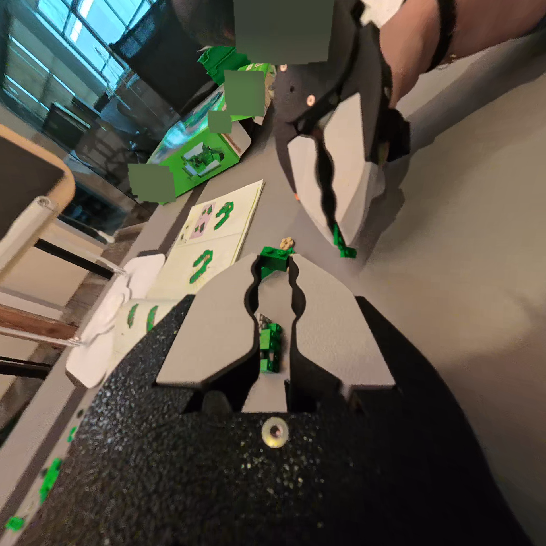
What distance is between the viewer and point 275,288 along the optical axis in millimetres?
230

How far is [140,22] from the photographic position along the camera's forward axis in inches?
40.51

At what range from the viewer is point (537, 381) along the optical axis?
110mm

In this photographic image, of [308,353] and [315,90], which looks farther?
[315,90]

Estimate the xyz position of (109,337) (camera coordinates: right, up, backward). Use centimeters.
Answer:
(-26.1, -10.3, -36.6)

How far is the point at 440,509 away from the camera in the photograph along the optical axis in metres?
0.040

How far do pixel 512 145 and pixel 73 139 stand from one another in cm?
496.2

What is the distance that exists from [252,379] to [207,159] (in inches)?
17.85

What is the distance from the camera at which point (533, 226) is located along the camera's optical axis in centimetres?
14.0

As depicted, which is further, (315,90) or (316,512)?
(315,90)

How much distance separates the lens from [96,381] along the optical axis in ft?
1.055

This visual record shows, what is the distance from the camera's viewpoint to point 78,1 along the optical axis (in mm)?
3514

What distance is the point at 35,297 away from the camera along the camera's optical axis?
278.1cm

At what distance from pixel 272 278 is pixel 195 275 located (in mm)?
134

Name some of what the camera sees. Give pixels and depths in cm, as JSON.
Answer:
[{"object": "small green brick", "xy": [274, 260], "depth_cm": 13.2}, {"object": "booklet", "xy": [218, 224], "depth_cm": 35.7}, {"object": "green set box", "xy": [201, 159], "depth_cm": 43.7}, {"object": "plate", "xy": [344, 246], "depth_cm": 17.3}]

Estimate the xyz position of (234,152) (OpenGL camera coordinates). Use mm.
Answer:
(-70, 219, -418)

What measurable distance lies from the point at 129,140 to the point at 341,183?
3.848m

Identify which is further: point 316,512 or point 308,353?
point 308,353
